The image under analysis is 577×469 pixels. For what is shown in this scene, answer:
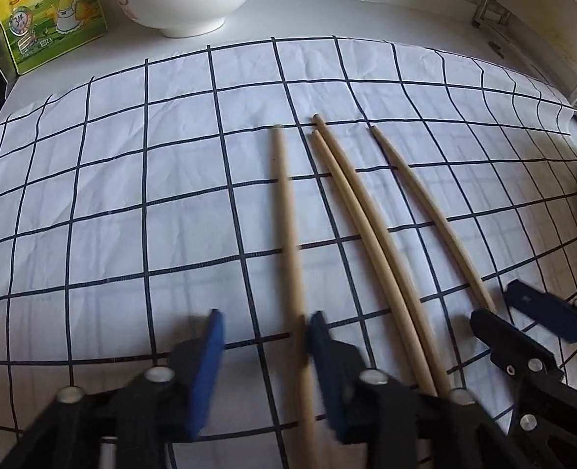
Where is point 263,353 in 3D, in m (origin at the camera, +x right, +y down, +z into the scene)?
(-0.010, 0.050, 0.119)

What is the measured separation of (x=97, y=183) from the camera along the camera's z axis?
148mm

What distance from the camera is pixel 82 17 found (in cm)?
20.4

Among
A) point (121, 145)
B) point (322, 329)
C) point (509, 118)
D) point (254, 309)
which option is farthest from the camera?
point (509, 118)

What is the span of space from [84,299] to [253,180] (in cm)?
10.6

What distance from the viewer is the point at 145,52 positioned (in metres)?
0.218

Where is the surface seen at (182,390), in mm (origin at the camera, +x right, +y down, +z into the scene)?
(-28, 43, 71)

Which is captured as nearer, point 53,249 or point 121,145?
point 53,249

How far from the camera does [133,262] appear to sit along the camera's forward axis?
13.1 centimetres

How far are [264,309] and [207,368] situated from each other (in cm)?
4.7

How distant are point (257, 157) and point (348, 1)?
304 mm

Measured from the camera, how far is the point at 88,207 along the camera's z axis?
141 mm

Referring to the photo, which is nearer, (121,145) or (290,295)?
(290,295)

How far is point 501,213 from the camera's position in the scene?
16.6cm

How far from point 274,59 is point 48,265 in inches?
7.70

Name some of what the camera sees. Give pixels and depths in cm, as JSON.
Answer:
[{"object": "checked cloth", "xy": [109, 219], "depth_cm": 14.0}]

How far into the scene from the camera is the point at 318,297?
0.434 ft

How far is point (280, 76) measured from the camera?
0.616 ft
